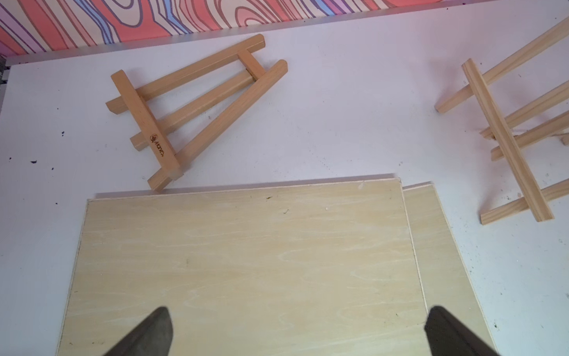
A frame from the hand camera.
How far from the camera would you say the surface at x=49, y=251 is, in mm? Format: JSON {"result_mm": 375}
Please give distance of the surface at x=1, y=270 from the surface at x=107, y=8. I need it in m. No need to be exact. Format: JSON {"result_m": 0.41}
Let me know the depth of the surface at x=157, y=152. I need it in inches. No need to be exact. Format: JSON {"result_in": 15}
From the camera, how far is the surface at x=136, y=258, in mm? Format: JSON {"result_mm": 367}
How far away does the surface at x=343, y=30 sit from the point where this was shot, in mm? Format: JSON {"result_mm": 505}
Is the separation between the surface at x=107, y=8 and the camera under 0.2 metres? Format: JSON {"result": false}
